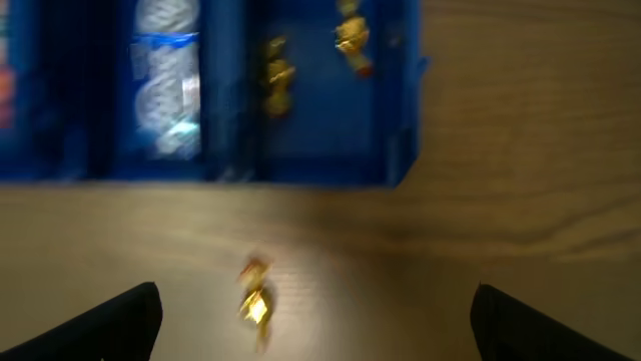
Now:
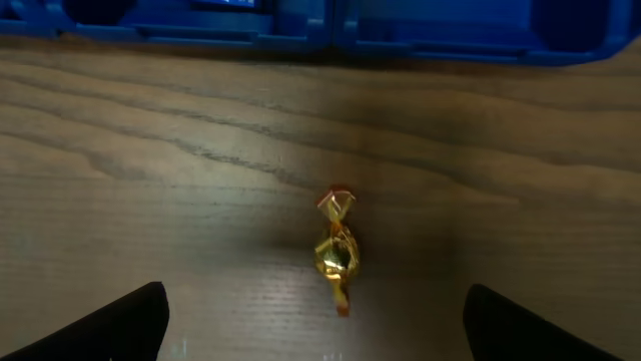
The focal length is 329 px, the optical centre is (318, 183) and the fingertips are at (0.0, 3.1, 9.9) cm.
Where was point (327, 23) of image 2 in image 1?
[236, 172]
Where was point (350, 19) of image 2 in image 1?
[249, 170]
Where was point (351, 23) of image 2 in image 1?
[249, 173]
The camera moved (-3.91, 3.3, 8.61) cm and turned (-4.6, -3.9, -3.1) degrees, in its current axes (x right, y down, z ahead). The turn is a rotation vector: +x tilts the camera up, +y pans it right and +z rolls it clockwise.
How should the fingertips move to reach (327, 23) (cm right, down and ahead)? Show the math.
In image 1: (236, 172)
Lens distortion: small
With the camera's turn undone = (236, 172) rotated by (4.6, 3.9, 3.1) degrees = (260, 142)
Disparity in y = 142 − 23 = 119 px
Pixels from centre = 142 − 183 = -41 px
Depth = (focal length × move down − pixels from centre × move ahead) ÷ disparity = (329 × 3.3 − (-41) × 8.61) ÷ 119 = (1085.7 − (-353.01)) ÷ 119 = 1438.71 ÷ 119 = 12.1 cm
Right of the camera = (x − centre x) × depth ÷ focal length = (327 − 318) × 12.1 ÷ 329 = 0.3 cm
Down from the camera = (y − centre y) × depth ÷ focal length = (23 − 183) × 12.1 ÷ 329 = -5.9 cm
Offset = (right, down, depth) − fingertips = (0.3, -5.9, 12.1) − (0.0, 3.1, 9.9) = (0.3, -9.0, 2.2) cm
Would closing now pinch that exact spot? no
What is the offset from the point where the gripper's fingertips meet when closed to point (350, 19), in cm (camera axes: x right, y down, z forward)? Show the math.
In image 1: (249, 170)
Lens distortion: small
With the camera's turn undone = (249, 170) rotated by (4.6, 3.9, 3.1) degrees = (273, 141)
Disparity in y = 141 − 19 = 122 px
Pixels from centre = 141 − 183 = -42 px
Depth = (focal length × move down − pixels from centre × move ahead) ÷ disparity = (329 × 3.3 − (-42) × 8.61) ÷ 122 = (1085.7 − (-361.62)) ÷ 122 = 1447.32 ÷ 122 = 11.9 cm
Right of the camera = (x − centre x) × depth ÷ focal length = (350 − 318) × 11.9 ÷ 329 = 1.2 cm
Down from the camera = (y − centre y) × depth ÷ focal length = (19 − 183) × 11.9 ÷ 329 = -5.9 cm
Offset = (right, down, depth) − fingertips = (1.2, -5.9, 11.9) − (0.0, 3.1, 9.9) = (1.2, -9.0, 2.0) cm
Would closing now pinch that exact spot? no
